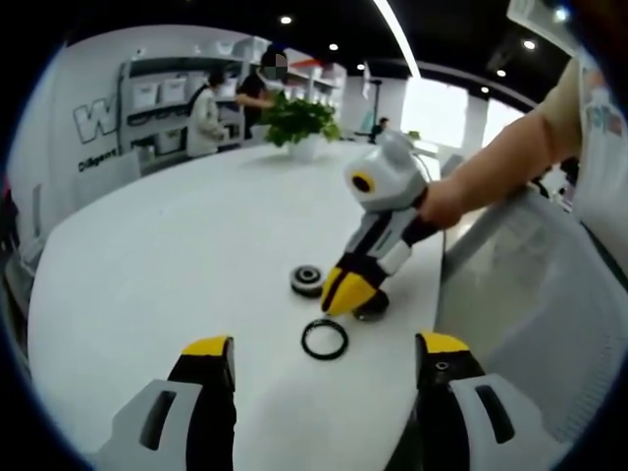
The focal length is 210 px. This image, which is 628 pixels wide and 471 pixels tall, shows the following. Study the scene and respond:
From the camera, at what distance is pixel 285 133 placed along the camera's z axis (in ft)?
2.571

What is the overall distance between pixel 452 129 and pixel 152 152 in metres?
5.399

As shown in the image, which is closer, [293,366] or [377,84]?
[293,366]

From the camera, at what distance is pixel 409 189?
0.621ft

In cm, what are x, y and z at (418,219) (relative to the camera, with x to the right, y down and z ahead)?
(9.6, -2.2, 19.0)

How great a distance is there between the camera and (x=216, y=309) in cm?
21.0

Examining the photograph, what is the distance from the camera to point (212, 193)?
507 millimetres

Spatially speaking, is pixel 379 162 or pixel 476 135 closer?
pixel 379 162

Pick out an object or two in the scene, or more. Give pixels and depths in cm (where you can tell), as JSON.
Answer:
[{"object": "free wheel", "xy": [306, 280], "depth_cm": 23.7}, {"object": "plant", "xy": [299, 118], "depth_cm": 72.9}, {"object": "ring", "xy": [305, 340]}]

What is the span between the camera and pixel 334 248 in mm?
329

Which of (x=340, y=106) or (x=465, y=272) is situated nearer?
(x=465, y=272)

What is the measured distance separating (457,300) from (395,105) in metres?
5.206

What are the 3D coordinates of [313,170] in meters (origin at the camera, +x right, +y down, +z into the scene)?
(-0.029, -0.263, 0.740)

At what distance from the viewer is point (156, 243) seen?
0.300 meters

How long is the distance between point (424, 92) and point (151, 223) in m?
5.430

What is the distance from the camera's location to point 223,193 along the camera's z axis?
20.03 inches

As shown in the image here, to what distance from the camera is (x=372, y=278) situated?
18.9cm

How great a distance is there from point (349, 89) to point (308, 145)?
4.410 m
